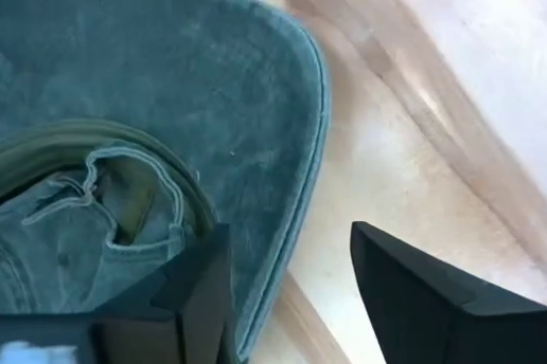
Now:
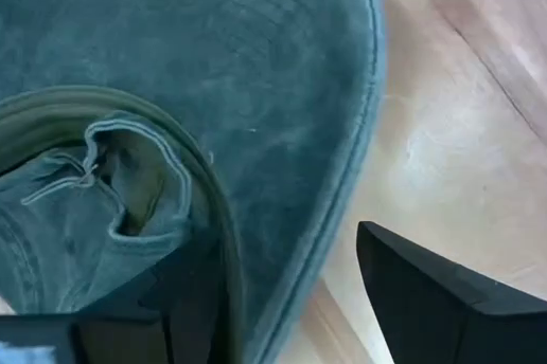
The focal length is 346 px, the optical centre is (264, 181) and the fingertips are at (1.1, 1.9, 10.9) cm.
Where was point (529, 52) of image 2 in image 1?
[429, 93]
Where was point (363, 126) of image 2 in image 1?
[316, 149]
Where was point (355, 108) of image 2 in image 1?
[311, 136]
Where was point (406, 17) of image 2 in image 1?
[342, 64]
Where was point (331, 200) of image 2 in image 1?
[296, 204]
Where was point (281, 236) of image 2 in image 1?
[260, 234]
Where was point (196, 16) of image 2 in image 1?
[180, 61]
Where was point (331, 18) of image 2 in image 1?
[289, 68]
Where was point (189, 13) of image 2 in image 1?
[174, 59]
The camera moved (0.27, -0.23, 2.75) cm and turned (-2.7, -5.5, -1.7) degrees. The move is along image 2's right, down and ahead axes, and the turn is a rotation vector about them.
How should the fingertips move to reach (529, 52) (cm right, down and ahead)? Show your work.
In image 1: (429, 93)
Lens distortion: small
Corrected for the turn = (429, 93) rotated by (2.7, 5.5, 1.7) degrees = (477, 76)
Parallax in x = 477 - 529 = -52 px
Pixels from centre = 477 - 264 = 213 px
Depth = (focal length * move right - pixels from centre * move ahead) / parallax = (346 * 0.27 - 213 * 2.75) / (-52) = (93.42 - 585.75) / (-52) = -492.33 / (-52) = 9.5 cm
Right of the camera ≈ 7.4 cm
Down from the camera ≈ -3.6 cm
Offset = (right, down, depth) - fingertips = (7.4, -3.6, 9.5) - (1.1, 1.9, 10.9) = (6.3, -5.5, -1.4) cm
Would the fingertips close on that exact spot? no
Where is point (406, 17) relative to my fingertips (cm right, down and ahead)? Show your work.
In image 1: (342, 64)
Lens distortion: small
Corrected for the turn = (342, 64) rotated by (2.7, 5.5, 1.7) degrees = (383, 45)
Parallax in y = 45 - 17 = 28 px
Pixels from centre = 45 - 181 = -136 px
Depth = (focal length * move down - pixels from centre * move ahead) / parallax = (346 * (-0.23) - (-136) * 2.75) / 28 = (-79.58 - (-374)) / 28 = 294.42 / 28 = 10.5 cm
Right of the camera = (x - centre x) * depth / focal length = (406 - 264) * 10.5 / 346 = 4.3 cm
Down from the camera = (y - centre y) * depth / focal length = (17 - 181) * 10.5 / 346 = -5.0 cm
Offset = (right, down, depth) - fingertips = (4.3, -5.0, 10.5) - (1.1, 1.9, 10.9) = (3.2, -6.9, -0.4) cm
Would the fingertips close on that exact spot? no
